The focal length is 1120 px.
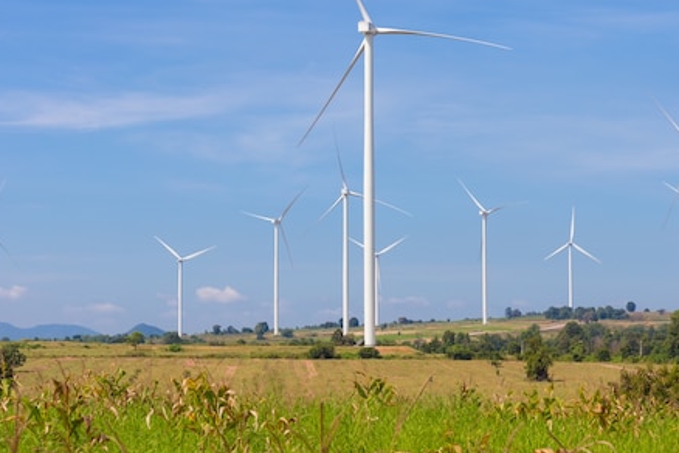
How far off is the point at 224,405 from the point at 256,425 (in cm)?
59

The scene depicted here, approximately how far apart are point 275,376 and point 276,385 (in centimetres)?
112

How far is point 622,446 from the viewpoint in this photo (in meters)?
12.9

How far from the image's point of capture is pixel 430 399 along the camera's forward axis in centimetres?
1824

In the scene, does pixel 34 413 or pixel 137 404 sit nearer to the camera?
pixel 34 413

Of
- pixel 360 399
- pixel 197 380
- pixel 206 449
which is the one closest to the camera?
pixel 206 449

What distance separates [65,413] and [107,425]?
1920 millimetres

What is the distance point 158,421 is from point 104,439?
2.58 metres

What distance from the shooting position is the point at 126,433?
1365 cm

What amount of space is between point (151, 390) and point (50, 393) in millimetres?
2325

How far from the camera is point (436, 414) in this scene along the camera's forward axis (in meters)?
15.7

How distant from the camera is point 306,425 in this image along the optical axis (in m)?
13.9

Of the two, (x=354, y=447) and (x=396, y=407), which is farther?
(x=396, y=407)

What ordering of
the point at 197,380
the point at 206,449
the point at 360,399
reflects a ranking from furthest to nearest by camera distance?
the point at 360,399 > the point at 197,380 > the point at 206,449

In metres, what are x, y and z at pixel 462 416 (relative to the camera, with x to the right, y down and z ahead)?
(1.70, 2.61, 15.48)

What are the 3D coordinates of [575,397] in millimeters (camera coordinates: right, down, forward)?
(4151, 3009, 19689)

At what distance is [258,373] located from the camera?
19.6 metres

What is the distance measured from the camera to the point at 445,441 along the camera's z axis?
40.3 feet

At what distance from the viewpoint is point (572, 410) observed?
17213mm

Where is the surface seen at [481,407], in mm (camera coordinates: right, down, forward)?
(2256, 2872, 17874)

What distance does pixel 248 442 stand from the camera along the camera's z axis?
40.6 feet

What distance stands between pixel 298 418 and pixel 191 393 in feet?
4.60

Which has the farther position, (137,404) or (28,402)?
(137,404)
